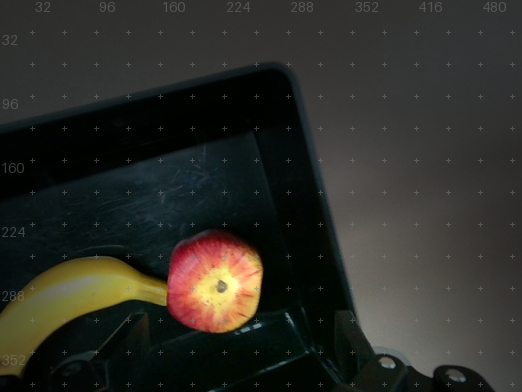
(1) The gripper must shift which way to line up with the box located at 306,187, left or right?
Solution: right
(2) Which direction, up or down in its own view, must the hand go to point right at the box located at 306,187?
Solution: up
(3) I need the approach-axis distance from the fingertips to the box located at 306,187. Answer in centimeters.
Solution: 3.1
